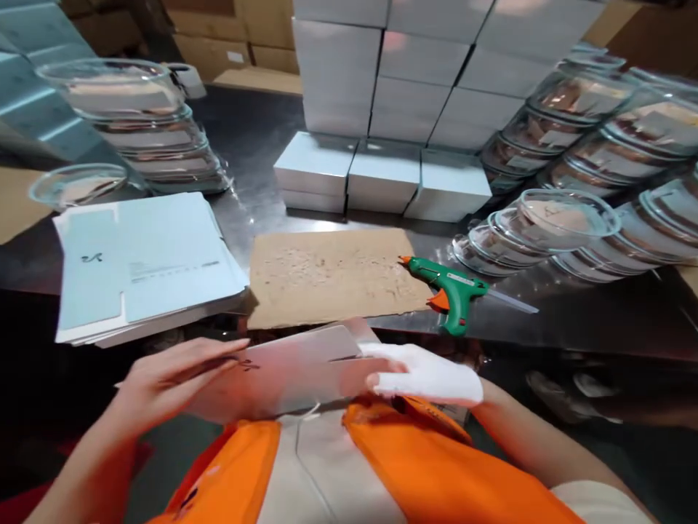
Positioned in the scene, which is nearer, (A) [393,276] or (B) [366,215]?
(A) [393,276]

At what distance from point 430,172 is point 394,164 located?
7.5 centimetres

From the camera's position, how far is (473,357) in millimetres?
496

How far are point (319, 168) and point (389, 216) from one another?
23.9cm

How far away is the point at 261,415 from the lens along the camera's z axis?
0.364 meters

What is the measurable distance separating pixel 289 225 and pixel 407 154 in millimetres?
326

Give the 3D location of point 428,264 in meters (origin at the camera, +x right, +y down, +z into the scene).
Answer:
(0.155, 0.005, 0.442)

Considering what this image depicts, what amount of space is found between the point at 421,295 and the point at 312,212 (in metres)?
0.347

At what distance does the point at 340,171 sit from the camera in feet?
1.456

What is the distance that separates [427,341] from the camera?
0.544 metres

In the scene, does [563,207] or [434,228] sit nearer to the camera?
[563,207]

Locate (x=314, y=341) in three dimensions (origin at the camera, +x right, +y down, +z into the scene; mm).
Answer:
(-37, 116, 253)

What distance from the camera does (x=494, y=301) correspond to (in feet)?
1.364

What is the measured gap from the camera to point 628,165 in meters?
0.377

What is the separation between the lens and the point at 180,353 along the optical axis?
0.779ft

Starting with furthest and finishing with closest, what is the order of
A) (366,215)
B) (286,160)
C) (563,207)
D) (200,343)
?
1. (366,215)
2. (286,160)
3. (563,207)
4. (200,343)

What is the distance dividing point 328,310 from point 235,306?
0.158 metres

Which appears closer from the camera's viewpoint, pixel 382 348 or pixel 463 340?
pixel 382 348

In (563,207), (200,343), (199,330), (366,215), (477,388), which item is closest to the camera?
(477,388)

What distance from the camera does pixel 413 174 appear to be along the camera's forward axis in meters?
0.453

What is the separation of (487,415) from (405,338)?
475mm

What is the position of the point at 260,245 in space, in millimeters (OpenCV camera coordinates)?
(-183, -46, 484)

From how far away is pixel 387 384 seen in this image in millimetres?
219
